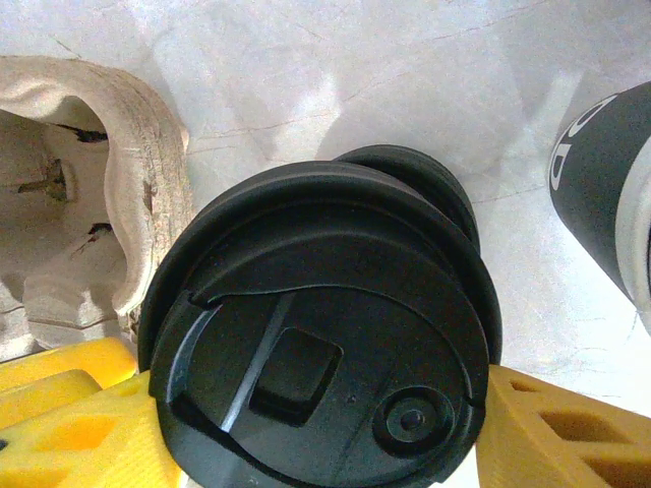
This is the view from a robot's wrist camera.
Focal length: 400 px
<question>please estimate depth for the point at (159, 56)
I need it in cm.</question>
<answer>Its depth is about 20.8 centimetres.</answer>
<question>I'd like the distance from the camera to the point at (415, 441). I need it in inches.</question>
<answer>Roughly 3.3 inches from the viewpoint.</answer>
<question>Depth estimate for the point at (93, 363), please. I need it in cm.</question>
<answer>About 13.9 centimetres.</answer>
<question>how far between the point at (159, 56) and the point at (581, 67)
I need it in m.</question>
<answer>Somewhere around 0.199 metres.</answer>
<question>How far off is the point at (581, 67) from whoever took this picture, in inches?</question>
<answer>6.5 inches.</answer>
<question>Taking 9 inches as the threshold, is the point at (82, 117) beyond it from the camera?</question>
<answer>no</answer>
